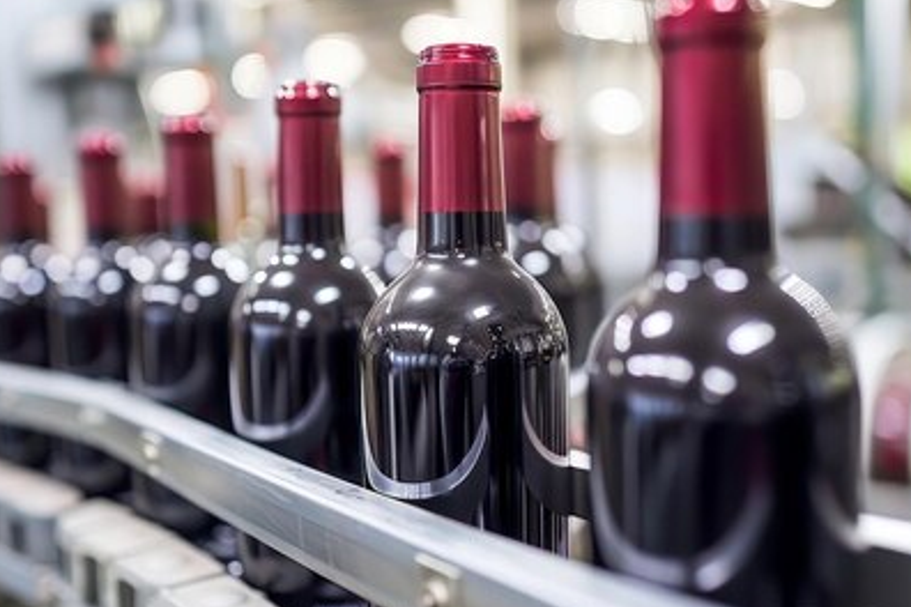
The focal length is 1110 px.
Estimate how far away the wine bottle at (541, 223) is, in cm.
93.2
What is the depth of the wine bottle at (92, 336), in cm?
97.9
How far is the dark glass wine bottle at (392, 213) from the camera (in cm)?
107.0
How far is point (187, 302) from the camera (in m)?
0.798
